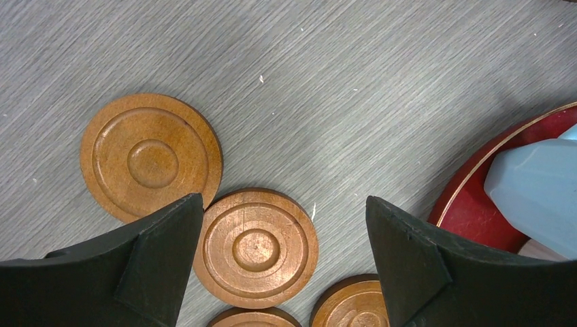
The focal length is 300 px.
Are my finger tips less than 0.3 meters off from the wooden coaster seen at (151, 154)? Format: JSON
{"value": true}
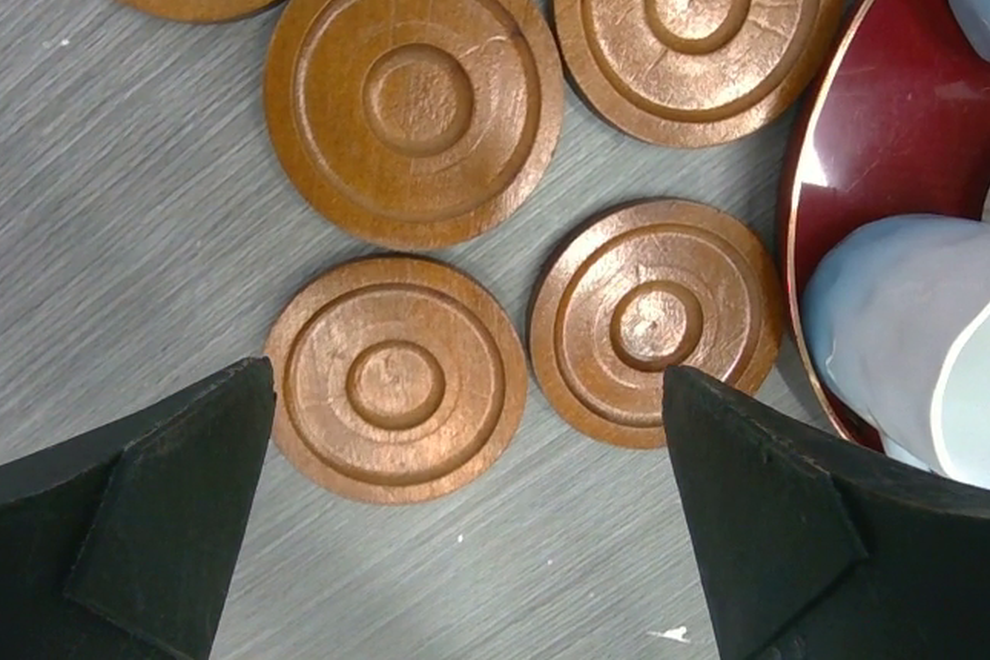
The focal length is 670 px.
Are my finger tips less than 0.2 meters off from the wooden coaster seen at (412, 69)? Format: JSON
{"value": true}
